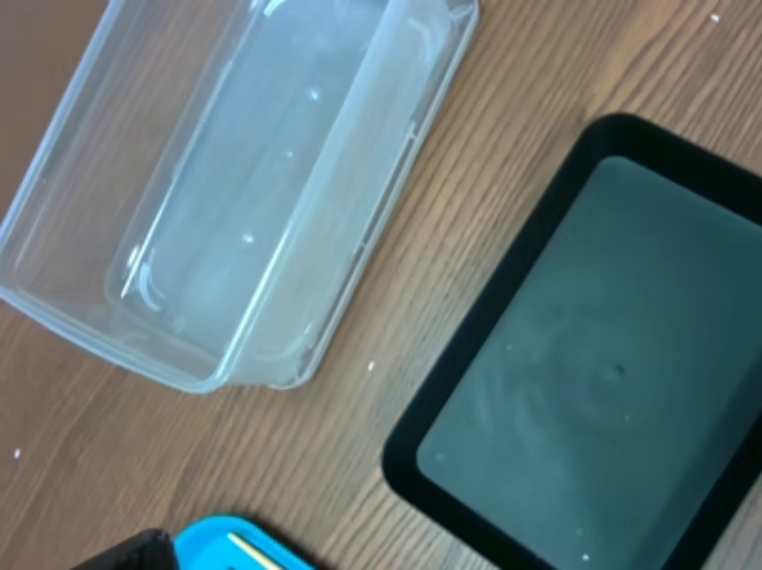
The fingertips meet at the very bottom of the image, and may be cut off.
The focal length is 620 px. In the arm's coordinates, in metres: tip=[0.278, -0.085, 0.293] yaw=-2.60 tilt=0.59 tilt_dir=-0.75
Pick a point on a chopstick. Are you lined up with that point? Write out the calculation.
Chopstick: pixel (253, 551)
Going straight down, the gripper lands at: (558, 460)
Gap right in the picture ≈ -0.205 m
Gap up in the picture ≈ -0.065 m
Picture right, in the arm's axes = (cos(yaw), sin(yaw)) = (cos(-2.60), sin(-2.60)) = (-0.857, -0.516)
Picture up, in the arm's axes = (-sin(yaw), cos(yaw)) = (0.516, -0.857)
Move = gap right × picture right + gap up × picture up = -0.205 × (-0.857, -0.516) + (-0.065) × (0.516, -0.857) = (0.142, 0.161) m
Target = tip + move = (0.278, -0.085) + (0.142, 0.161) = (0.420, 0.076) m
Length of the move = √(0.142² + 0.161²) = 0.215 m
Lined up (within 0.02 m)? 0.215 ≥ 0.02, so no
